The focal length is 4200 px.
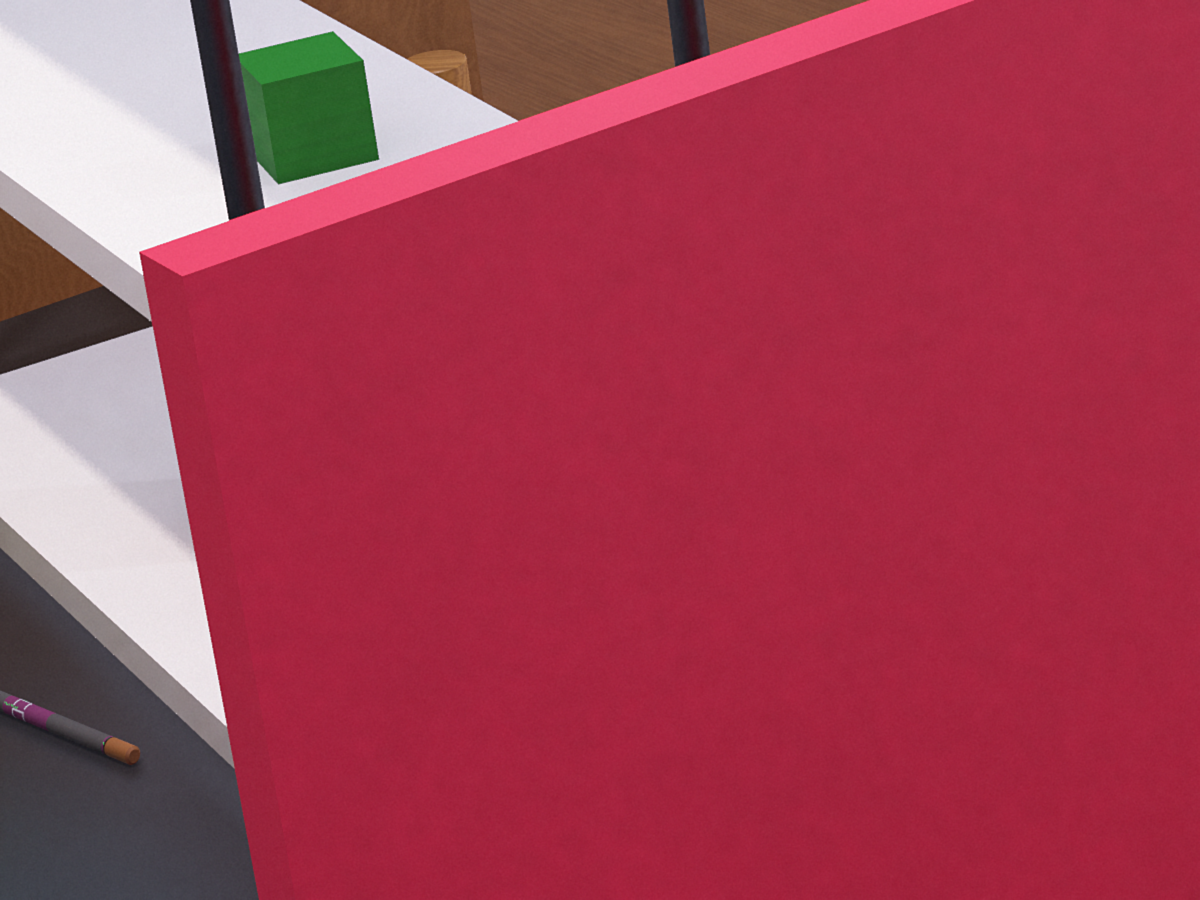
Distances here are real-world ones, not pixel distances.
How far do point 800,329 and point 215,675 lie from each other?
64.6 centimetres

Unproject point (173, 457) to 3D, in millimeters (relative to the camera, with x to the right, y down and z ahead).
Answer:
(-178, 3, 1755)

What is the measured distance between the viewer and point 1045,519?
1022mm

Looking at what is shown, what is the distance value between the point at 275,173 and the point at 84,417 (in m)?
0.316

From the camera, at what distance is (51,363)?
1.864 metres

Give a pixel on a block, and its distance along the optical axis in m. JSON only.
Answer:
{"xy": [308, 107], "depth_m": 1.513}

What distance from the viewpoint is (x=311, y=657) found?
3.004 ft

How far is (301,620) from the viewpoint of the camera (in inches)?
35.87

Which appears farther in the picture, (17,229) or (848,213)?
(17,229)

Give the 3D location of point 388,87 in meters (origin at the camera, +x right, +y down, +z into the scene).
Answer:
(-0.081, -0.138, 1.600)

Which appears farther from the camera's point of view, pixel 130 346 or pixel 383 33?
pixel 383 33

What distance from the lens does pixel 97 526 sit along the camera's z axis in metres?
1.703

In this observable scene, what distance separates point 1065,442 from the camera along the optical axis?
1018 mm

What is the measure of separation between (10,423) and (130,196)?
0.304 metres

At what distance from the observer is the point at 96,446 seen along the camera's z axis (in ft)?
5.824

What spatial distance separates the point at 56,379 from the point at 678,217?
94.8cm

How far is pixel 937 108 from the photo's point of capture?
38.03 inches
